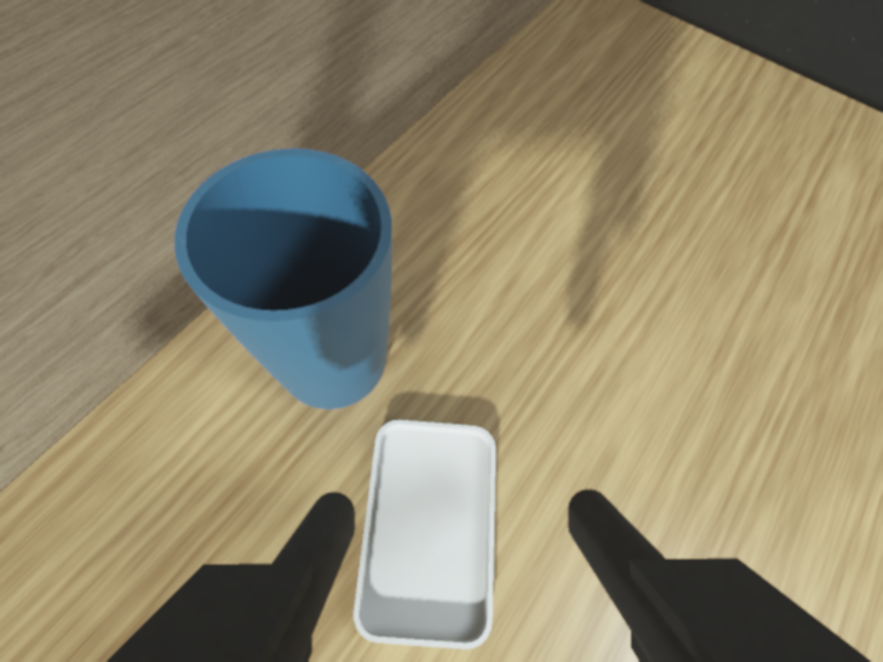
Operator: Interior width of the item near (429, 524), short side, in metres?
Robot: 0.049
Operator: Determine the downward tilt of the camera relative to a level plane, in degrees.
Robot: 64
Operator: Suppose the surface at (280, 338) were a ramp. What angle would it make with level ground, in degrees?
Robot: 88
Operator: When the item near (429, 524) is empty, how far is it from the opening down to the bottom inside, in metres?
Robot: 0.008
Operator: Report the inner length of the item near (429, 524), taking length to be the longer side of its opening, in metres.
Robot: 0.081
